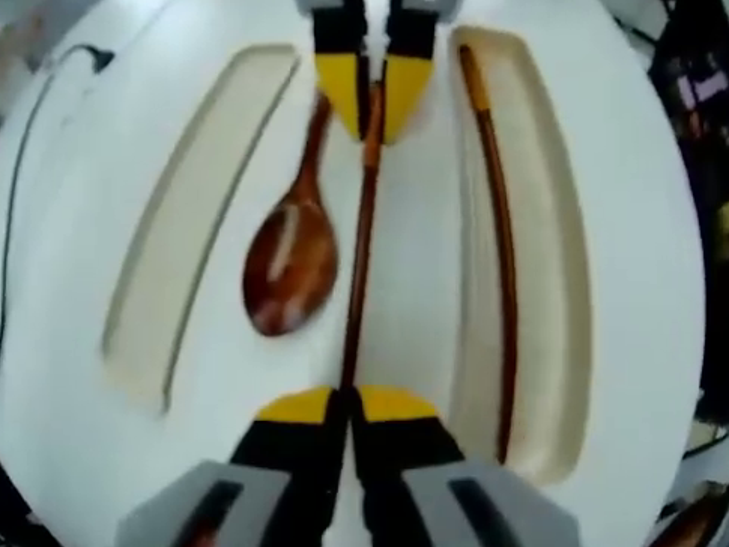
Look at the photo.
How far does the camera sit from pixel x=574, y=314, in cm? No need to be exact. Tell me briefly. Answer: Looks like 12 cm.
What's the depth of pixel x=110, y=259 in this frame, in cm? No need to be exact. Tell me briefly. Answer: I'd say 15 cm.
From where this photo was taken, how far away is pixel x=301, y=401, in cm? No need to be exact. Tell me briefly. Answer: I'd say 9 cm.
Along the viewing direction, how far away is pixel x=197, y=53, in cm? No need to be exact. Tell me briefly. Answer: I'd estimate 19 cm.
